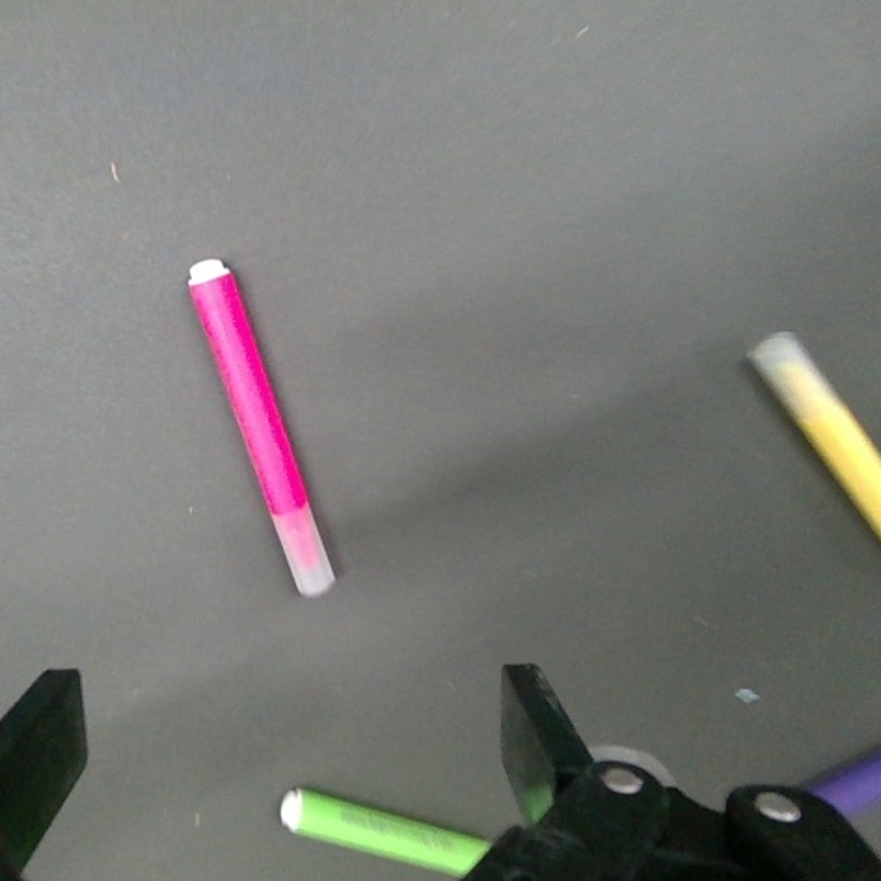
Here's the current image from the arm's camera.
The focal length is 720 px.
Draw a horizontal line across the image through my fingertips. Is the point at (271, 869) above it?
No.
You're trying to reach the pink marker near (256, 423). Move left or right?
Looks like left.
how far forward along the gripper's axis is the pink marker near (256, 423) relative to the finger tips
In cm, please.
Estimated 11.5 centimetres.
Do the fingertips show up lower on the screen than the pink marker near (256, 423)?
Yes.
